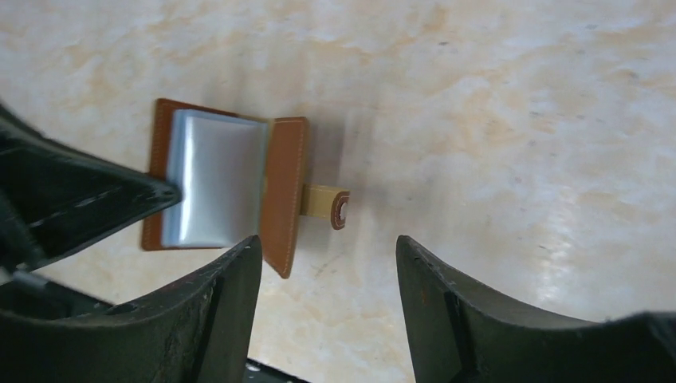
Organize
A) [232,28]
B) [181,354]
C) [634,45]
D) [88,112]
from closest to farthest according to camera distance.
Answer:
[181,354], [634,45], [232,28], [88,112]

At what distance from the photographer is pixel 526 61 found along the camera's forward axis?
21.0cm

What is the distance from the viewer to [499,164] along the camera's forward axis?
0.218 metres

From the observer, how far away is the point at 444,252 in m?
0.232

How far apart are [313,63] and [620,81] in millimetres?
193

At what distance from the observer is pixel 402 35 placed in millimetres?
235

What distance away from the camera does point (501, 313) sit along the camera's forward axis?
0.070m

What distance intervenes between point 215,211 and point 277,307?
94mm

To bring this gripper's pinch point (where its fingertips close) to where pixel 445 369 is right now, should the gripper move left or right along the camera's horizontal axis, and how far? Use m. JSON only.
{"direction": "right", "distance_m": 0.030}

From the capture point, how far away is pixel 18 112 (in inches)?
15.07

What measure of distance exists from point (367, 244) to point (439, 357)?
0.162 metres

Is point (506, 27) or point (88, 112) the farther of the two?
point (88, 112)

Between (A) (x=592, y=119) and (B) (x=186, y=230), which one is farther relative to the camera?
(B) (x=186, y=230)

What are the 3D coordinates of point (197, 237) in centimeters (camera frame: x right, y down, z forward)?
(-10.0, 3.1, 24.5)

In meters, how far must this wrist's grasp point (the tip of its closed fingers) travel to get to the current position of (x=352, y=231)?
0.106

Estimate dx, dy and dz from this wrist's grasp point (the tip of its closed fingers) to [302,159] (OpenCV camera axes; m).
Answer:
(-0.018, -0.041, 0.066)

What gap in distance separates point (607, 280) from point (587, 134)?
0.284 ft

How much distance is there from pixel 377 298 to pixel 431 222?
6.8 cm

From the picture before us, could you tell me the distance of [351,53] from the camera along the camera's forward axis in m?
0.248

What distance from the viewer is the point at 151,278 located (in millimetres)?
326

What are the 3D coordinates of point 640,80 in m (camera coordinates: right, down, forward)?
(0.169, -0.064, 0.191)

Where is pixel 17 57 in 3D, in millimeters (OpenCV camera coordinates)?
(-357, -151, 379)

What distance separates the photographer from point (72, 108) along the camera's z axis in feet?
1.156

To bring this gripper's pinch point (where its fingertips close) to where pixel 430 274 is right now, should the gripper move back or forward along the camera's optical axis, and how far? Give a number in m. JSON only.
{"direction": "back", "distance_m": 0.051}

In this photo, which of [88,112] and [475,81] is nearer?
[475,81]

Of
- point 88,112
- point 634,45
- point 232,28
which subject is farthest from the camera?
point 88,112

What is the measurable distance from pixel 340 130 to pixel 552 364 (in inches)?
8.59
